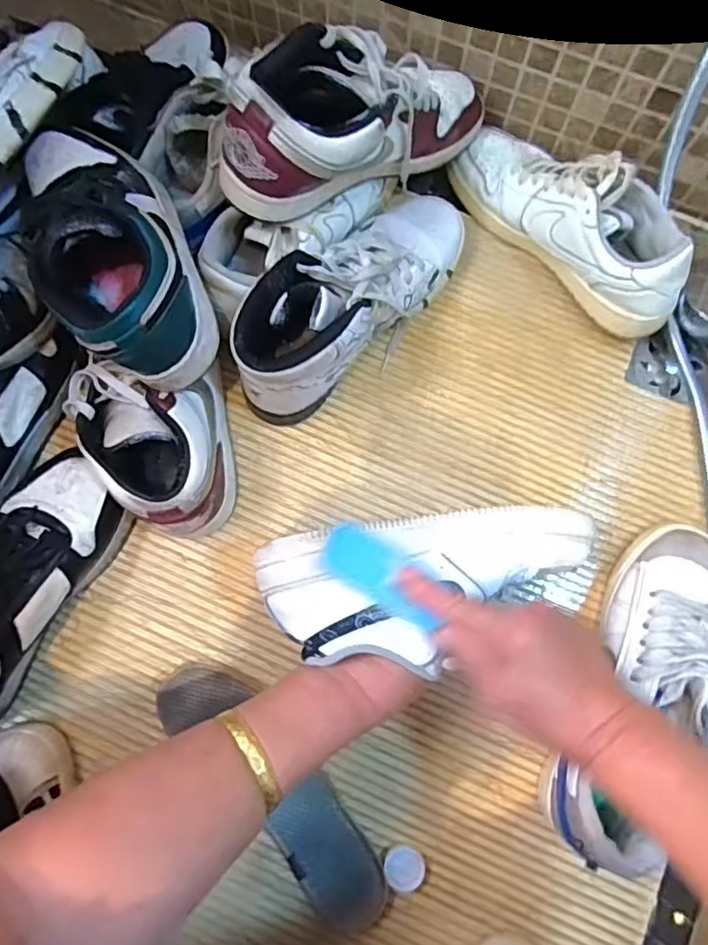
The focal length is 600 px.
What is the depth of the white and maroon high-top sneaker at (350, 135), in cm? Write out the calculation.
Edges: (221, 125), (482, 125)
True size across the line of sight ≈ 22.4 cm
Apparent size = 482 − 221 = 261 px
Depth = focal length × true size / apparent size = 600 × 22.4 / 261 = 51.5 cm
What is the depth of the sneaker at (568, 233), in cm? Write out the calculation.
Edges: (480, 129), (679, 298)
True size across the line of sight ≈ 24.6 cm
Apparent size = √((679 − 480)² + (298 − 129)²) = 261 px
Depth = focal length × true size / apparent size = 600 × 24.6 / 261 = 56.6 cm
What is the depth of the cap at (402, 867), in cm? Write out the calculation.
Edges: (404, 845), (404, 895)
True size across the line of sight ≈ 4.0 cm
Apparent size = 895 − 845 = 50 px
Depth = focal length × true size / apparent size = 600 × 4.0 / 50 = 48.0 cm
